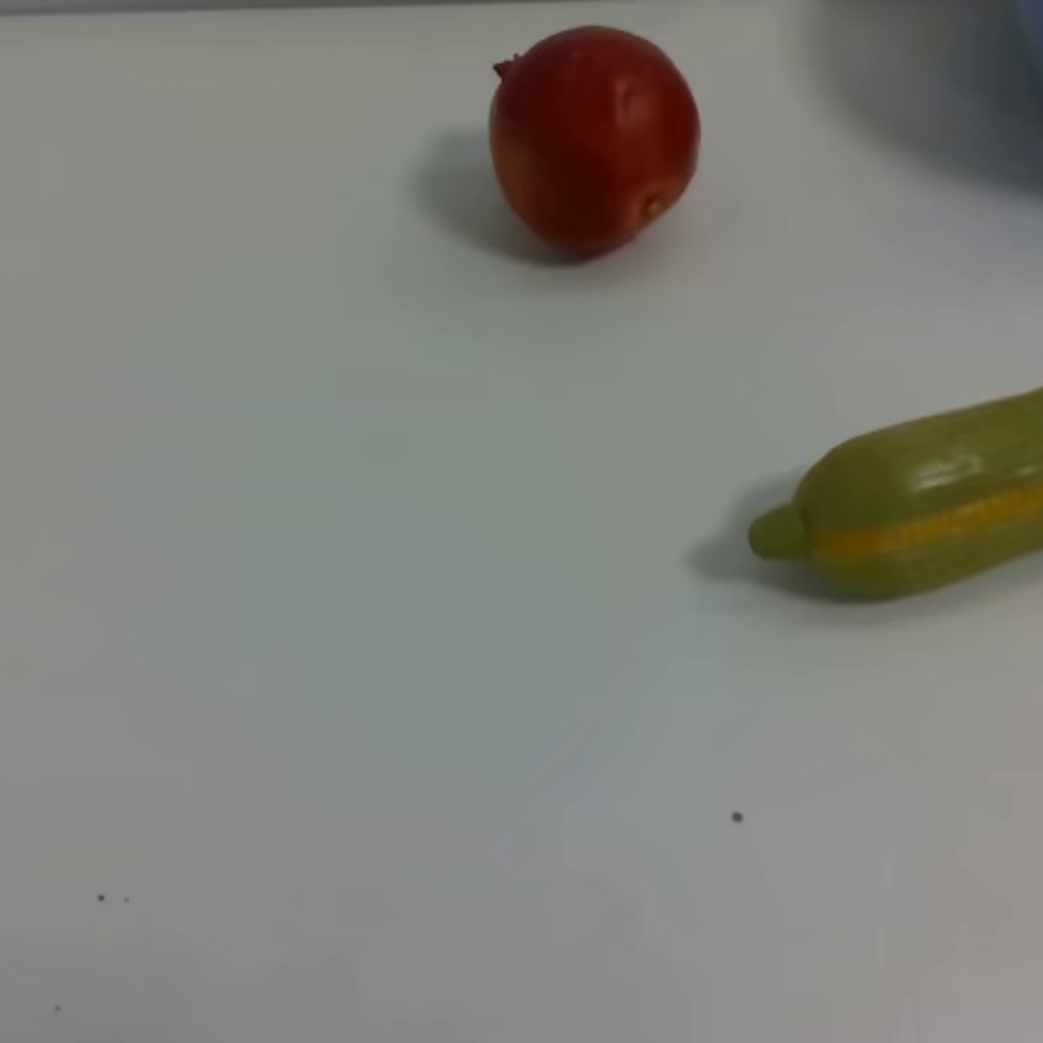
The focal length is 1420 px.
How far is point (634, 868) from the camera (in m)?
0.34
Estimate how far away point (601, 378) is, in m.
0.45
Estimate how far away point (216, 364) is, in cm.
45.9
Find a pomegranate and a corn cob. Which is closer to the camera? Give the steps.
Pomegranate: pixel (594, 108), depth ≈ 43.1 cm
Corn cob: pixel (917, 507), depth ≈ 35.6 cm
Compare the depths: 35.6 < 43.1
Answer: corn cob
